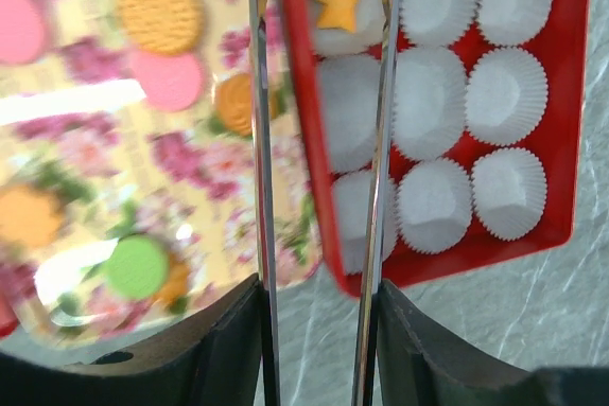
Prompt: Should the robot move its gripper left or right to get away from the floral tray near (x=135, y=169)?
Response: right

Prompt: Should the green cookie near (x=135, y=269) go left or right, in this view, to end up in line with the gripper?
Response: right

Prompt: left or right: which way should the orange cookie near (x=161, y=16) move to be centred horizontally in the shot?
Response: right

